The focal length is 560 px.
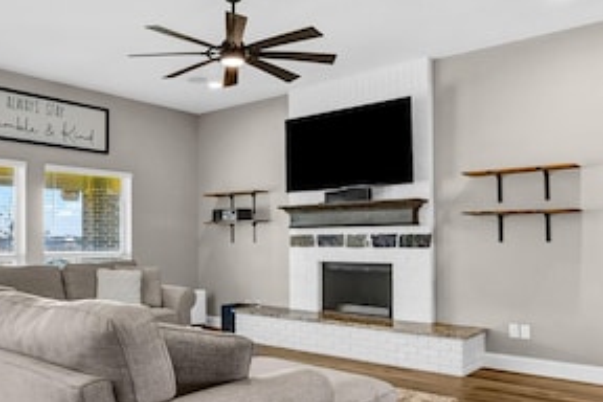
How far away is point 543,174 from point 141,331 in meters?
4.23

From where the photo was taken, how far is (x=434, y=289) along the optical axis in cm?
543

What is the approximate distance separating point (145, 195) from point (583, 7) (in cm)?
487

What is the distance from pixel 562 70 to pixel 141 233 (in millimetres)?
4761

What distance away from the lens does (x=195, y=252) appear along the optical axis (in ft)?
24.4

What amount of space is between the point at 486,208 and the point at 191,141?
3.98 m

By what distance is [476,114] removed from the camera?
535 centimetres

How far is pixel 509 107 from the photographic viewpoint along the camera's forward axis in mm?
5185

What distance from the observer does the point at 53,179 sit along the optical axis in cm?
597

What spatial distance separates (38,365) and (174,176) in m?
5.76

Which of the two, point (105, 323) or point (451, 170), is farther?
point (451, 170)

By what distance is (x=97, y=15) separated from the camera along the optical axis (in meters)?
4.19

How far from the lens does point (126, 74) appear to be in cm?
571

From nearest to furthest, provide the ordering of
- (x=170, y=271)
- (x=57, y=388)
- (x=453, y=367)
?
(x=57, y=388) → (x=453, y=367) → (x=170, y=271)

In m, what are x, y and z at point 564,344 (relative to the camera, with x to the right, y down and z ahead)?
(2.09, 1.18, 4.78)

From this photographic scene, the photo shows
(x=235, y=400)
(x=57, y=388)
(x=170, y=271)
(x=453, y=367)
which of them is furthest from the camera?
(x=170, y=271)

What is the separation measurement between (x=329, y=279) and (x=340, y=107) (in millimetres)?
1861

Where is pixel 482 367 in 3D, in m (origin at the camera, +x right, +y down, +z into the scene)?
(1.55, 1.48, 5.07)

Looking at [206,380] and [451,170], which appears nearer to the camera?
[206,380]

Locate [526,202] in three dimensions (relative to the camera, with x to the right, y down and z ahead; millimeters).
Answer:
(1886, 25, 5059)

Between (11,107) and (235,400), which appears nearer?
(235,400)

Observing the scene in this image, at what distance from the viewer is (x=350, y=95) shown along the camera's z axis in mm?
6034

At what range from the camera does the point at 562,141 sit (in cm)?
492
